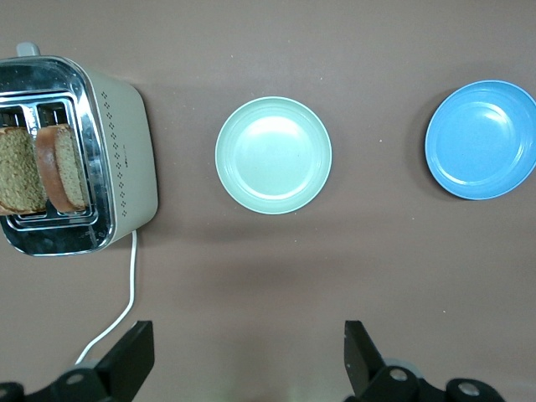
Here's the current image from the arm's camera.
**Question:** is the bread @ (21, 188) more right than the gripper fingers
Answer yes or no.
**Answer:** No

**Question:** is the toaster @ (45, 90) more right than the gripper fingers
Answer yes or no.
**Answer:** No

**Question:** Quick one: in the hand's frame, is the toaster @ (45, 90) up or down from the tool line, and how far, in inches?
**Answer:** The up/down offset of the toaster @ (45, 90) from the tool axis, in the gripper's own frame, is 7.1 in up.

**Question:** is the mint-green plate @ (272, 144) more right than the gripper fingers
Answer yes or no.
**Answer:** Yes

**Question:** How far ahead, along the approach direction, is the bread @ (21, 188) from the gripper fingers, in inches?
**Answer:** Looking down the gripper's axis, the fingertips are behind the bread @ (21, 188) by 9.6 in.

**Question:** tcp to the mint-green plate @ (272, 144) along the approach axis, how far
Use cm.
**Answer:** Looking down the gripper's axis, the fingertips are behind the mint-green plate @ (272, 144) by 41.8 cm.

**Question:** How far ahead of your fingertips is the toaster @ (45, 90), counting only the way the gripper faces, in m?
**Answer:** The toaster @ (45, 90) lies ahead of the gripper tips, along the gripper axis, by 0.239 m.

